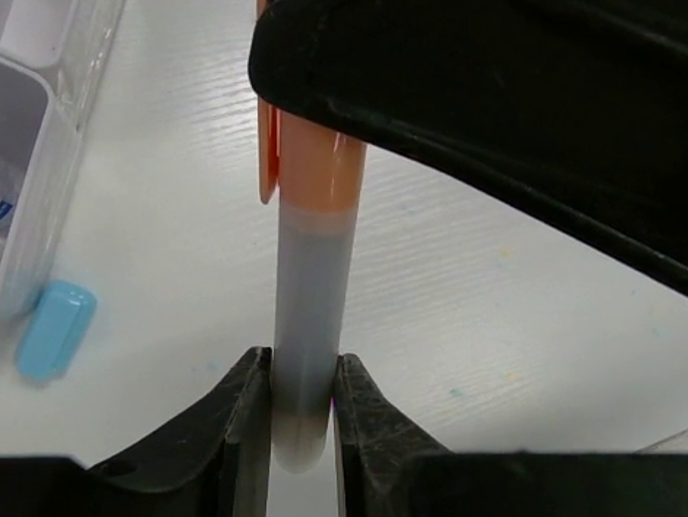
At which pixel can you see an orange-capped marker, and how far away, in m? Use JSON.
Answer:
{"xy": [311, 274], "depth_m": 0.108}

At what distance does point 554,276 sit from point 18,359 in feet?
0.949

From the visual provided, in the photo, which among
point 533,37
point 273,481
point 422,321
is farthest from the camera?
point 422,321

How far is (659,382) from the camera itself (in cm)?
35.7

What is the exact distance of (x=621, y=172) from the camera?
7.3cm

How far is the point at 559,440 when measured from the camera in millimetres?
335

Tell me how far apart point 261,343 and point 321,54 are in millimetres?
234

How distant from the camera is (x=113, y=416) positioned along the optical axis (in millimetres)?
271

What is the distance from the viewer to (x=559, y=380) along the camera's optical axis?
338 millimetres

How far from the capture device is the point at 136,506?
1.59 inches

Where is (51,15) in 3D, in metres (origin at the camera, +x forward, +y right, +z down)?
(0.276, -0.140, -0.116)

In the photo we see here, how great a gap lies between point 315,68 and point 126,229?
0.754 feet

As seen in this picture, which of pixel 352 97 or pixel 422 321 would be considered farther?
pixel 422 321

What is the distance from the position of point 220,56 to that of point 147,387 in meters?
0.172

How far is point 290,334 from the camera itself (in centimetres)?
11.8

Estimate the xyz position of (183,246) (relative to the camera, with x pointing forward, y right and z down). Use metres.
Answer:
(0.287, -0.081, -0.006)

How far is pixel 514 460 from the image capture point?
0.034 metres

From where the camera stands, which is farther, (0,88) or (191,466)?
(0,88)
